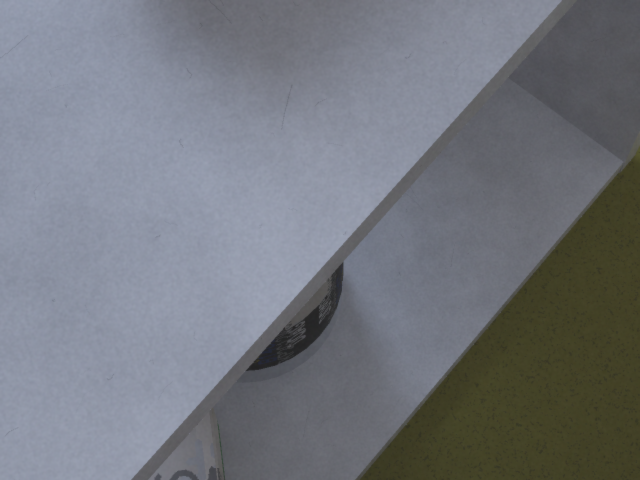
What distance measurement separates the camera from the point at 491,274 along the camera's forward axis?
1.687ft

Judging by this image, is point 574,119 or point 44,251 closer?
point 44,251

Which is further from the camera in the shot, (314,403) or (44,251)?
(314,403)

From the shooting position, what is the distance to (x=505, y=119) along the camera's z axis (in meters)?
0.536

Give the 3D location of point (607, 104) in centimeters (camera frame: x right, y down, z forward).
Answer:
(10.0, -4.7, 50.5)

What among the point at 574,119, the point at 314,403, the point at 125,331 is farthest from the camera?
the point at 574,119

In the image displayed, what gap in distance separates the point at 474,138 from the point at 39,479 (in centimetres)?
31.9

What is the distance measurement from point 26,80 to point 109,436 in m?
0.069

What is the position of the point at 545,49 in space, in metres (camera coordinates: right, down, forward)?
(0.079, -0.066, 0.506)

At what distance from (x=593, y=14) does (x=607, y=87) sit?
0.122ft

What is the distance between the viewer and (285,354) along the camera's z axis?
48.1 cm

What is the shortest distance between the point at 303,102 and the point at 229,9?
2.4cm

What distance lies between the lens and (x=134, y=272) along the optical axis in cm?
25.4

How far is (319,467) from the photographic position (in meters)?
0.490

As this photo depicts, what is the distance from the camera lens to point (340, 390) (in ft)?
1.639

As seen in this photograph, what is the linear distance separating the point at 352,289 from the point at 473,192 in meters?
0.058

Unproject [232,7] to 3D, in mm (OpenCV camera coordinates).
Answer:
(-16, -44, 273)

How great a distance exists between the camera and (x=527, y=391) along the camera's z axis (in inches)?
20.04

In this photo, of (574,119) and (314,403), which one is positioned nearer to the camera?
(314,403)

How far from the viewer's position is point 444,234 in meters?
0.520

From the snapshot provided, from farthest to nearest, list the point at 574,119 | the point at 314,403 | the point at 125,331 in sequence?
1. the point at 574,119
2. the point at 314,403
3. the point at 125,331

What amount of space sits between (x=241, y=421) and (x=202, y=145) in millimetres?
246

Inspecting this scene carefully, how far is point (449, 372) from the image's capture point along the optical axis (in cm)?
51.1
